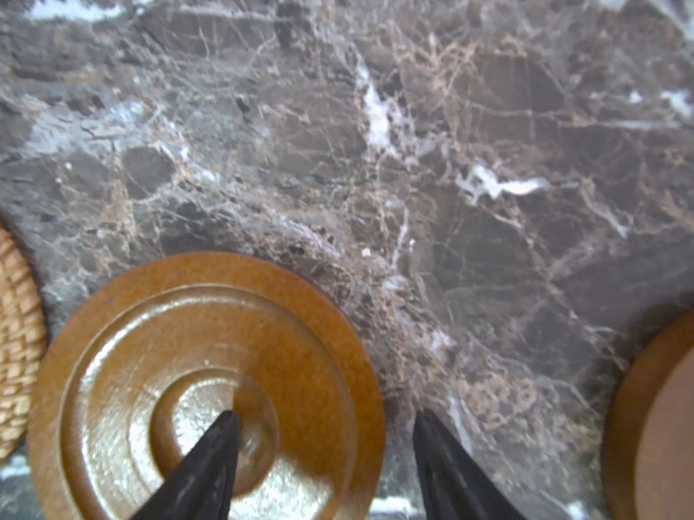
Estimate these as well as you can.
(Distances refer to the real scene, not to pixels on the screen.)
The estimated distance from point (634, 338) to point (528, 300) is 4.3 centimeters.
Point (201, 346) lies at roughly 8.7 centimeters from the camera.
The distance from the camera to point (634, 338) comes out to 11.5 centimeters.
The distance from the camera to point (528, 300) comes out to 11.0 centimeters.
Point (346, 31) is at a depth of 9.8 centimeters.
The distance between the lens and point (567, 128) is 10.9 centimeters.
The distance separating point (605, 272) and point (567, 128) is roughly 5.0 centimeters.
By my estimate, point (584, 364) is 11.3 centimeters from the camera.
